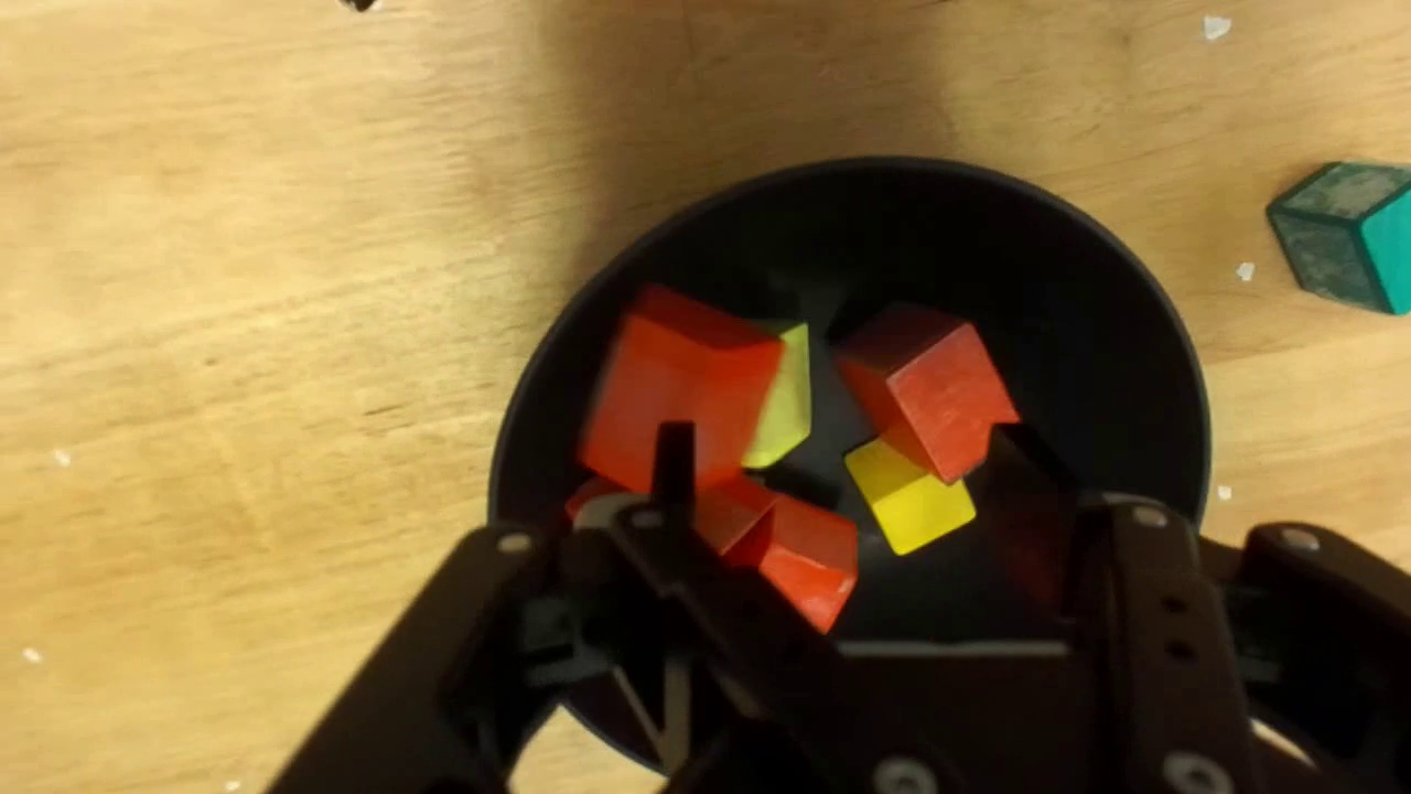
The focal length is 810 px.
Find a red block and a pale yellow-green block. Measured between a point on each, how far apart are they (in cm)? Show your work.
Red block: at (692, 362), depth ≈ 19.0 cm
Pale yellow-green block: at (786, 415), depth ≈ 21.8 cm
Difference across the image ≈ 2.8 cm
Depth difference = 21.8 - 19.0 = 2.8 cm
Total distance = √(difference across the image² + depth difference²) = √(2.8² + 2.8²) = 4.0 cm
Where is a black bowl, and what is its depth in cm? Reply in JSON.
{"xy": [835, 238], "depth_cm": 22.0}
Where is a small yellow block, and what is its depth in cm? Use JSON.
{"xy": [923, 508], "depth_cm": 24.4}
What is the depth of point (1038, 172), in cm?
23.1
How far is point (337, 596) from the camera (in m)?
0.260
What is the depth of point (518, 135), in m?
0.215
